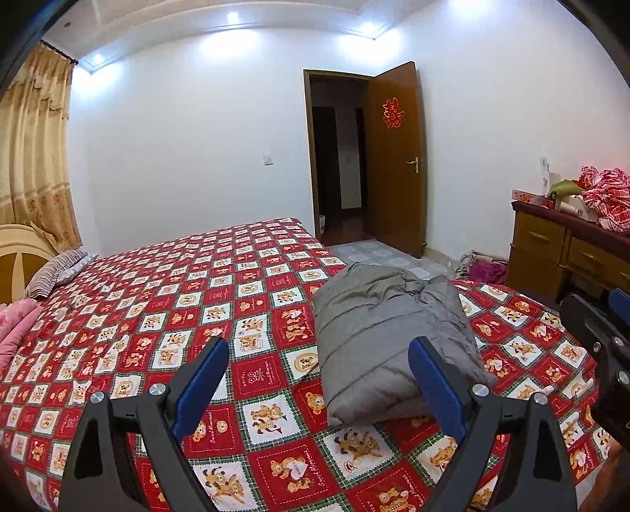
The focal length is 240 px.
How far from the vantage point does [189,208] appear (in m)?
2.002

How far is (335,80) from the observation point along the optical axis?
221.9 centimetres

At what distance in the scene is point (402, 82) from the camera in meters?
1.708

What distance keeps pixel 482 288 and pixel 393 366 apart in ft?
1.523

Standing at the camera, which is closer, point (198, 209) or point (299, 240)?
point (299, 240)

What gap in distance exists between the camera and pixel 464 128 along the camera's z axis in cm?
140.3

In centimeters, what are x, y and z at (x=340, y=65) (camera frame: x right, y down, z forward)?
(25.6, -229.3, 197.2)

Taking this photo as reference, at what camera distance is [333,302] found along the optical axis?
42.4cm

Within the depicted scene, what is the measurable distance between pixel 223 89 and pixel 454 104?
2.061 metres

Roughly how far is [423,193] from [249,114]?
1.828 metres

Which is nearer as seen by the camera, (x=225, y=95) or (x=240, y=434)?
(x=240, y=434)

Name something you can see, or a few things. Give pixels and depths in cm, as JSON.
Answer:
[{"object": "grey padded jacket", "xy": [388, 339], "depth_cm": 29.1}, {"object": "open door", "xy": [398, 162], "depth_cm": 221.9}, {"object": "red bear-print cover", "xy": [165, 315], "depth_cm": 57.5}]

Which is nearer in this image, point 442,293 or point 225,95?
point 442,293

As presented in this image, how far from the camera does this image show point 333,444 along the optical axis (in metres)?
0.266

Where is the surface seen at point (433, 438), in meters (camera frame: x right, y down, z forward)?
(0.144, 0.206, 0.225)

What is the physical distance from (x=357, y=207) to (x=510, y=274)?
3.549 m

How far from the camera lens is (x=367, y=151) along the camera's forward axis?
8.636ft

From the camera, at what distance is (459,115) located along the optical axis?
1.394 meters
